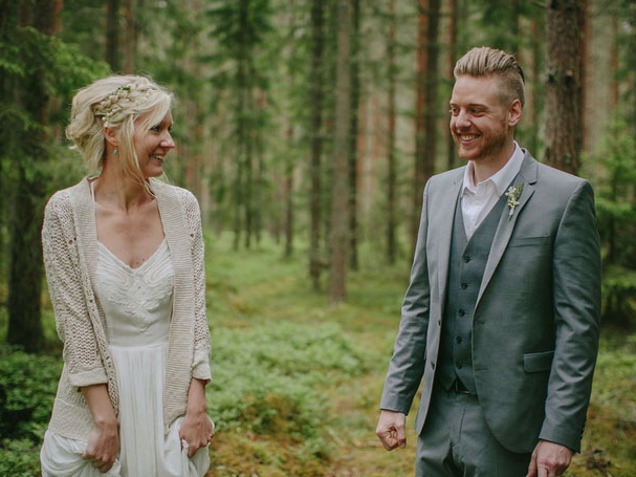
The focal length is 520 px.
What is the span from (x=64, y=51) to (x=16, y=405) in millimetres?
4014

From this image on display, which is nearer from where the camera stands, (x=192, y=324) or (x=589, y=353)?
(x=589, y=353)

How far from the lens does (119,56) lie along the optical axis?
12.7 meters

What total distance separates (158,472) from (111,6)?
10583mm

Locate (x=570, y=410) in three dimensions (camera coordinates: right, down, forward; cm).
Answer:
(106, 72, 217)

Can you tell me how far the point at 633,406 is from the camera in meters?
5.97

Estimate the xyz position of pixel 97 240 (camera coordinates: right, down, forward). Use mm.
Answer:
(-1073, 10, 2586)

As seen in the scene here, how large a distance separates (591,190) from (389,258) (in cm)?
1727

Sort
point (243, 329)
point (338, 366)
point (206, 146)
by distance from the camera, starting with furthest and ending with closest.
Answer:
point (206, 146)
point (243, 329)
point (338, 366)

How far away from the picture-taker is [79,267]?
2494 mm

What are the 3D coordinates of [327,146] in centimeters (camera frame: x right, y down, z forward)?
(32, -310, 1762)

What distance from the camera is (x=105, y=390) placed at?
2485 millimetres

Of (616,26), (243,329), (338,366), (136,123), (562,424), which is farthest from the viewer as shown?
(616,26)

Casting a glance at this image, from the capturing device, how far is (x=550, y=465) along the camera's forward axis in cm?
217

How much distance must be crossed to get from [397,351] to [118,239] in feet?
5.09

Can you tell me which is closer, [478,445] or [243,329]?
[478,445]

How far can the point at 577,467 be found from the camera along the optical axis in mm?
4245

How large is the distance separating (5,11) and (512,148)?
5980mm

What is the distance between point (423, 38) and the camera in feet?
54.3

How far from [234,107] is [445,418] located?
19.2 metres

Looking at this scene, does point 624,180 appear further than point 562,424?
Yes

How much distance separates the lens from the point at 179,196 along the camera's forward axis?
2.82m

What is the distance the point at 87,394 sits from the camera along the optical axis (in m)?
2.46
